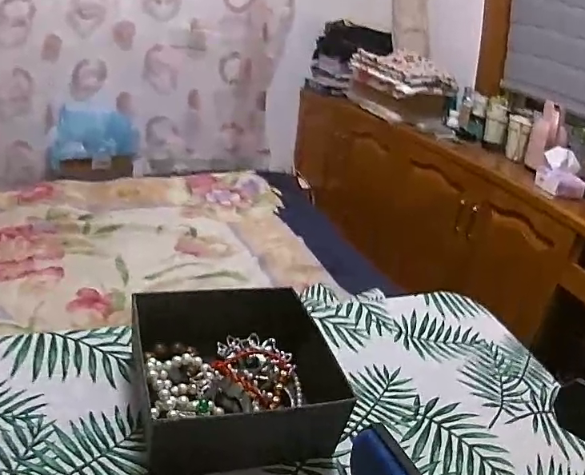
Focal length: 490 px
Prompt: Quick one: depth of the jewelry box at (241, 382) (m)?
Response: 0.323 meters.

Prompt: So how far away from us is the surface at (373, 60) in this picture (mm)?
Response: 1880 millimeters.

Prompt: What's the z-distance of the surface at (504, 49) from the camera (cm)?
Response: 183.6 centimeters.

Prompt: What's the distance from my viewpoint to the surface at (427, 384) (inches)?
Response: 16.1 inches.

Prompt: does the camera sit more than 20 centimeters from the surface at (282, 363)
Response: Yes.

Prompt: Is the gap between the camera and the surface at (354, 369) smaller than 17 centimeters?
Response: No.

